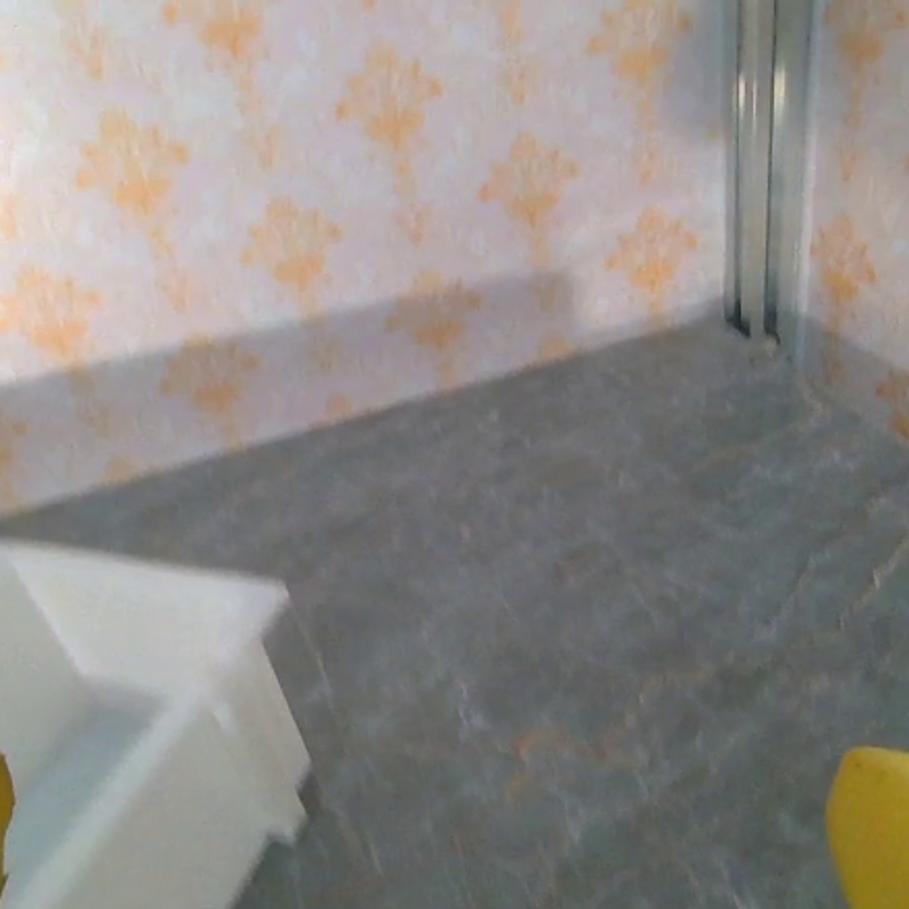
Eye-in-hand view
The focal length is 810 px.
How far must you still advance to be level with the white tray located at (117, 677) (inches)? No need to be exact. Digits only. Answer: 6
Is the white tray left or right of the gripper, and by how much (inches)? No need to be exact. Digits only. Count left as positive. Answer: +4
